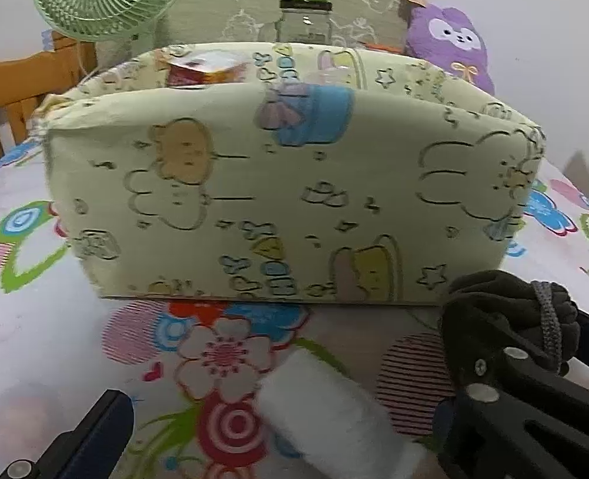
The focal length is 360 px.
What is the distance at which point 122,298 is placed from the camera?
16.3cm

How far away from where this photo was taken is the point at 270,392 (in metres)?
0.114

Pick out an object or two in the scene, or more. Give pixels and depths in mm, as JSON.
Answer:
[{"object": "white roll", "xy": [325, 421], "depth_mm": 104}]

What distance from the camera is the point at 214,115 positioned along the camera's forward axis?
105 mm

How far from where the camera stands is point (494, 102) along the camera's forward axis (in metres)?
0.143

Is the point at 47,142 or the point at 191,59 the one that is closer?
the point at 47,142

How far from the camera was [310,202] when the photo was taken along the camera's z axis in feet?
0.416

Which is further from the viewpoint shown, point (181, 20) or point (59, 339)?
point (181, 20)

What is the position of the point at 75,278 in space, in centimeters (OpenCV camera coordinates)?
(-12.1, 1.8, 17.3)

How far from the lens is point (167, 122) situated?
0.104 m

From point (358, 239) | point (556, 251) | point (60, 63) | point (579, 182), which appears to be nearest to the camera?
point (358, 239)

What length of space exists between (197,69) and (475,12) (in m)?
0.618

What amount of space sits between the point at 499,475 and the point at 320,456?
0.214 feet

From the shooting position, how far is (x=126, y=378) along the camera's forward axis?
0.419 feet

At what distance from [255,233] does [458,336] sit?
81mm

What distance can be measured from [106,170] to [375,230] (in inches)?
3.97

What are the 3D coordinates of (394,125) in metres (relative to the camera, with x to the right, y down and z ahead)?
(0.032, -0.037, 0.109)

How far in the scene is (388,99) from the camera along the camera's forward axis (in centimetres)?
10.5
